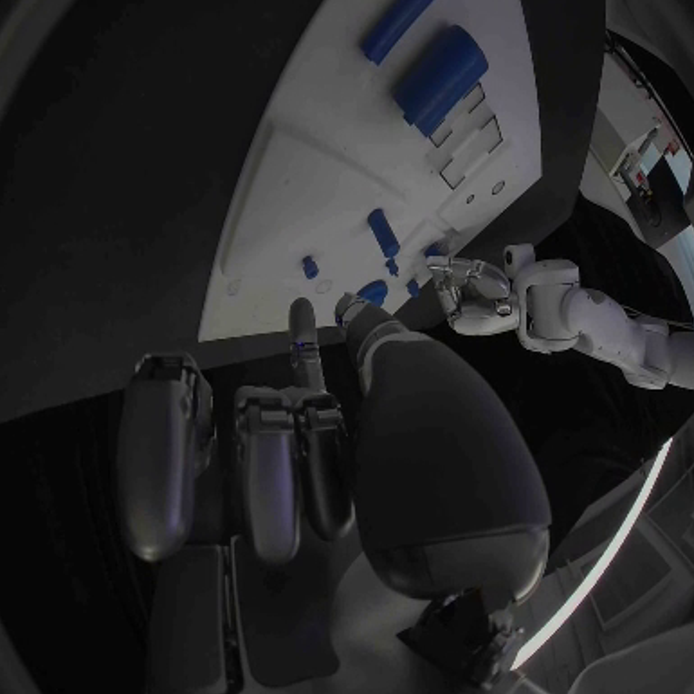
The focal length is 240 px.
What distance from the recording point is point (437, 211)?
26.9 centimetres

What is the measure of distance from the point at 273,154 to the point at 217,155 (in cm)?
4.0

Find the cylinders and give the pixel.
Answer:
(440, 74)

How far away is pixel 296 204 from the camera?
0.17 m

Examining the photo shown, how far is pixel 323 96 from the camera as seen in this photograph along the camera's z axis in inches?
4.74

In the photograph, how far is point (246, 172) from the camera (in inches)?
5.46

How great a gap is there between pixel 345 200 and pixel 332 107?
0.06 metres

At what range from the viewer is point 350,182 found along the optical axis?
6.77 inches

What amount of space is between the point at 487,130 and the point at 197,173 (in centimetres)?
23.3

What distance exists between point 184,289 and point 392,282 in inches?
11.63

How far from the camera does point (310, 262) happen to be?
0.709ft

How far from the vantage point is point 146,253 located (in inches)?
5.75

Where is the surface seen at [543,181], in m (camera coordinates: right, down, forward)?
(0.339, -0.238, 0.301)

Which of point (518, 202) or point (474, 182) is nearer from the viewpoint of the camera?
point (474, 182)

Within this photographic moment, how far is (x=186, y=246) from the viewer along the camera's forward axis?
0.538 ft

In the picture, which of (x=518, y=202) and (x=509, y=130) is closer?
(x=509, y=130)

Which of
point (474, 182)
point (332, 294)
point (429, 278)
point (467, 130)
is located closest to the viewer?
point (467, 130)

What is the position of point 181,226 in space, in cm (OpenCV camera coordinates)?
(-12.4, -7.4, 14.9)
